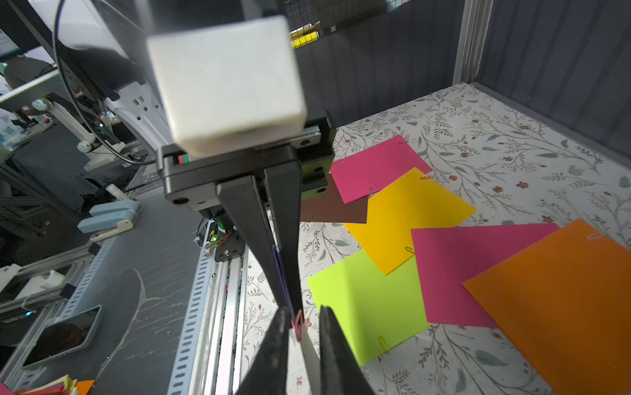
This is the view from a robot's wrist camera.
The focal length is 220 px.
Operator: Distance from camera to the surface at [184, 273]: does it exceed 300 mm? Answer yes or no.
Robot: yes
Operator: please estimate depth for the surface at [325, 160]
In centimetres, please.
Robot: The camera is 14.6 cm from the surface at [325, 160].
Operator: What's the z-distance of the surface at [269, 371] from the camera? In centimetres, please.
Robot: 6.2 cm or so.
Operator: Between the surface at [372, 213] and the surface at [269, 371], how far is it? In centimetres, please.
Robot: Looks like 43.2 cm.
